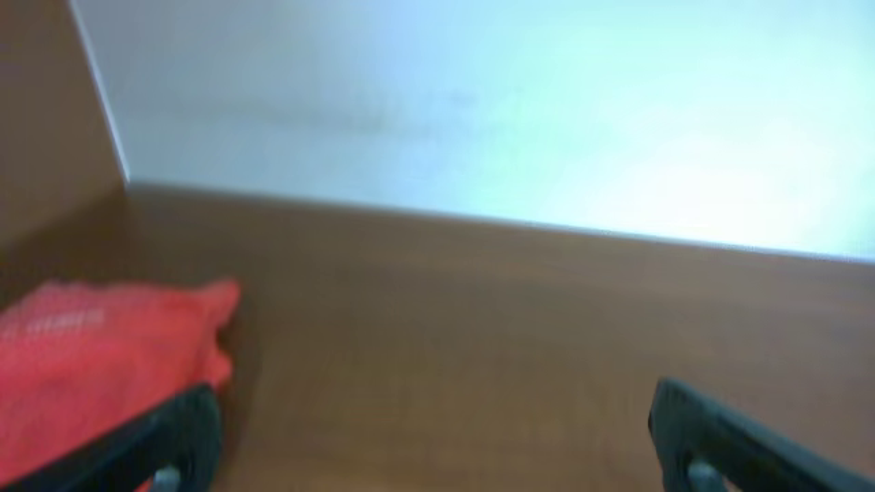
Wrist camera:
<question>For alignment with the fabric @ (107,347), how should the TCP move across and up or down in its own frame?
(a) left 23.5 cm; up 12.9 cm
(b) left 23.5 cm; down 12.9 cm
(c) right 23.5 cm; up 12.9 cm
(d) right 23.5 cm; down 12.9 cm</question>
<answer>(b) left 23.5 cm; down 12.9 cm</answer>
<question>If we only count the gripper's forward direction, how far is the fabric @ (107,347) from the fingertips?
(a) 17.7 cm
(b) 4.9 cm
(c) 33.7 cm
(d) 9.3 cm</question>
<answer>(a) 17.7 cm</answer>
